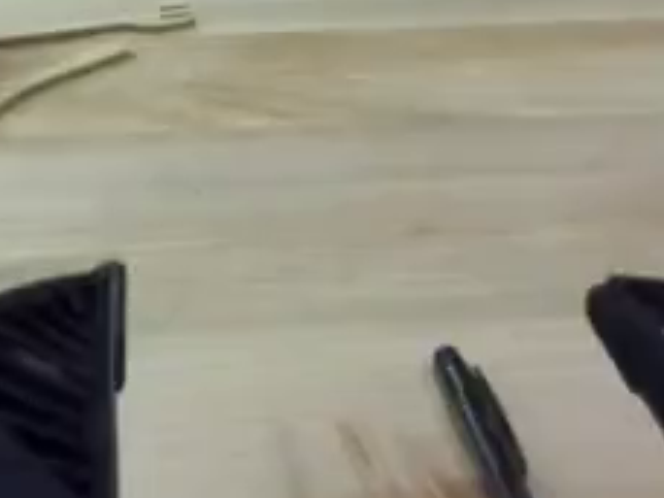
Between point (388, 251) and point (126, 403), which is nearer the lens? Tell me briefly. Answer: Point (126, 403).
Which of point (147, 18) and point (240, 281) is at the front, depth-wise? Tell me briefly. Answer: Pretty sure it's point (240, 281).
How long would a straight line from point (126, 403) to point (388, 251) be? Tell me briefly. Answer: That's roughly 12.6 centimetres.
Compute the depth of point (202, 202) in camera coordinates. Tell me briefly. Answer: Its depth is about 44.3 centimetres.
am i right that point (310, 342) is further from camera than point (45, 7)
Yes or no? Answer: no
